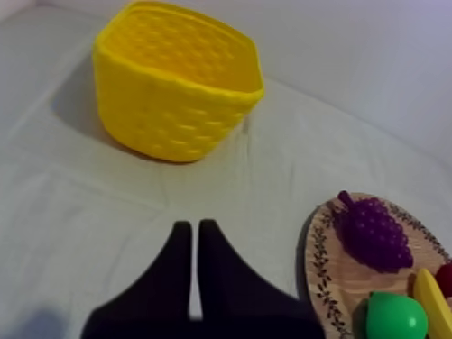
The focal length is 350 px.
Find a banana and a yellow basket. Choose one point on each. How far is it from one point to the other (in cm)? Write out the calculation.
Banana: at (435, 313), depth ≈ 33.2 cm
Yellow basket: at (176, 65), depth ≈ 53.8 cm
Gap across the image ≈ 48.1 cm
Depth gap = 53.8 - 33.2 = 20.6 cm
Total distance = √(gap across the image² + depth gap²) = √(48.1² + 20.6²) = 52.3 cm
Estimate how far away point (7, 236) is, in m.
0.29
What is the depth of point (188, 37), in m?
0.51
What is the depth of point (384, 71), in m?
0.61
